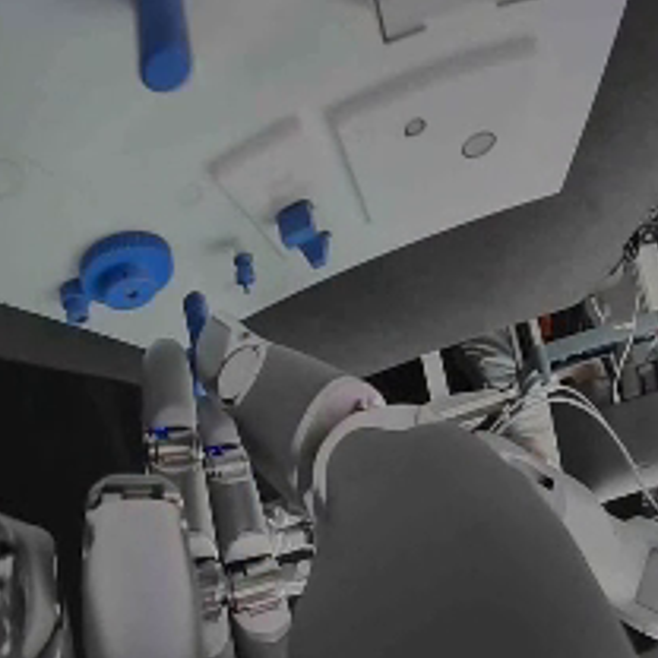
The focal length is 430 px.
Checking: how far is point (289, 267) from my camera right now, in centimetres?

34.1

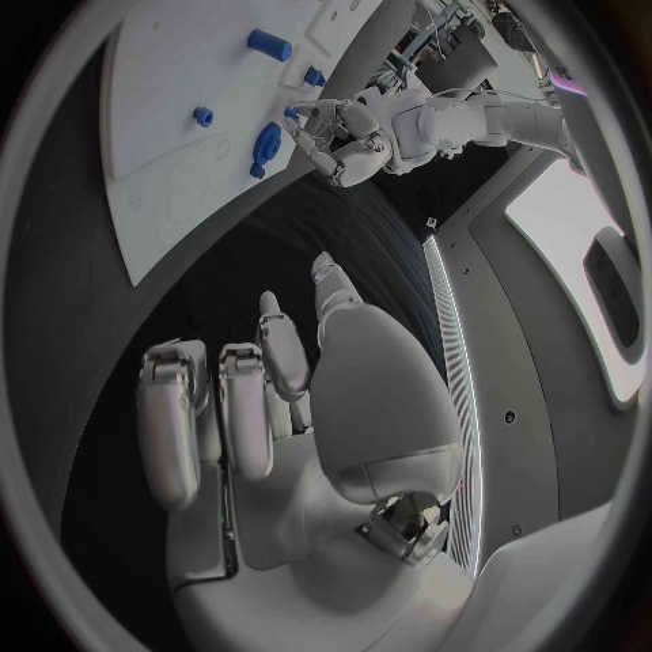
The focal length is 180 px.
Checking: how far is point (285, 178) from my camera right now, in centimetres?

45.7

